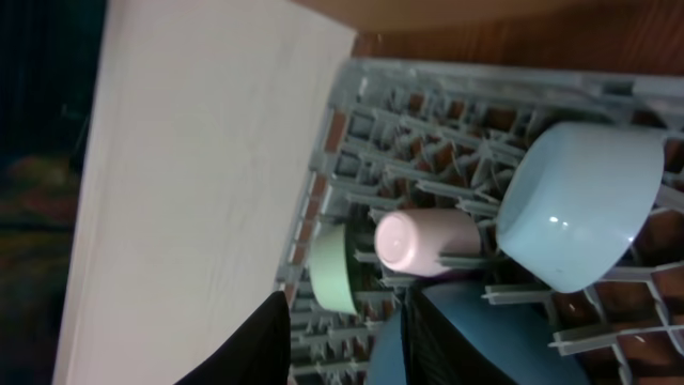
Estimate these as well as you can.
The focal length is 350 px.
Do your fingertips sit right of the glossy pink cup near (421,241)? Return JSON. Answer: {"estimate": false}
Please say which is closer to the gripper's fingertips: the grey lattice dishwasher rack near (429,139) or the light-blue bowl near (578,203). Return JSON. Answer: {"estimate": "light-blue bowl"}
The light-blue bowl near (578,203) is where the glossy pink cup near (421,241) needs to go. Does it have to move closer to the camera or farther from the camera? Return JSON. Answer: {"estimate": "closer"}
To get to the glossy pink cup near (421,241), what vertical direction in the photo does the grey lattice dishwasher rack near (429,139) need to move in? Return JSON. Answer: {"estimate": "down"}
